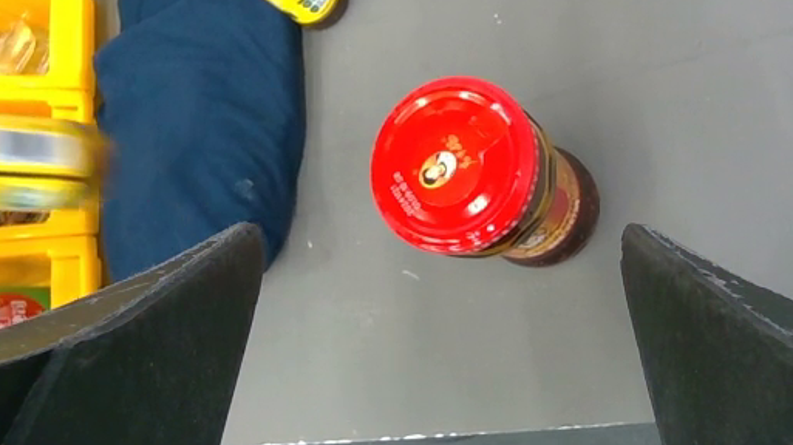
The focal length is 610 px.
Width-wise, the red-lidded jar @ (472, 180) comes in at 0.060 metres.
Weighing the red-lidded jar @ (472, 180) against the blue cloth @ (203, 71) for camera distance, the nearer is the red-lidded jar.
